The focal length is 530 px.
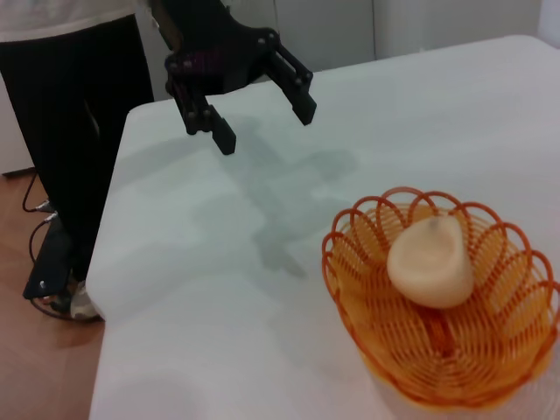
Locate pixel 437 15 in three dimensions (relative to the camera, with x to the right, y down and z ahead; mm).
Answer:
(336, -435, 1184)

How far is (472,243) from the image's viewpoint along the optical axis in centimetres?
38.8

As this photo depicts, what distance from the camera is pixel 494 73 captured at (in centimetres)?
73.3

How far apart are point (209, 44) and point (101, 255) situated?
0.788 feet

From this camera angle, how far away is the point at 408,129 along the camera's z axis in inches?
24.82

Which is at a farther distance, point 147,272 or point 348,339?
point 147,272

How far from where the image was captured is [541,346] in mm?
300

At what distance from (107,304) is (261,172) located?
223 mm

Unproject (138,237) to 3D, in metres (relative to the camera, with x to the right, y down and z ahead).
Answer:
(-0.142, 0.025, 0.512)

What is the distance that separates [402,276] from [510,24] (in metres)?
0.742

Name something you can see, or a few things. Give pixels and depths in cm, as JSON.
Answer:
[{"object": "pastry", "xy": [431, 262], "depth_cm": 35.2}, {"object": "basket", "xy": [411, 367], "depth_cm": 33.0}]

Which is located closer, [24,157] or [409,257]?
[409,257]

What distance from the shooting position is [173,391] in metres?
0.363

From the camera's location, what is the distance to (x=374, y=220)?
1.372 feet

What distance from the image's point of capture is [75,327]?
1.493m

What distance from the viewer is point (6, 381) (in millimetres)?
1361

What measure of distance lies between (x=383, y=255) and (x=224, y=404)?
0.523 feet

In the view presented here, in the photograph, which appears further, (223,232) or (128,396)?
(223,232)
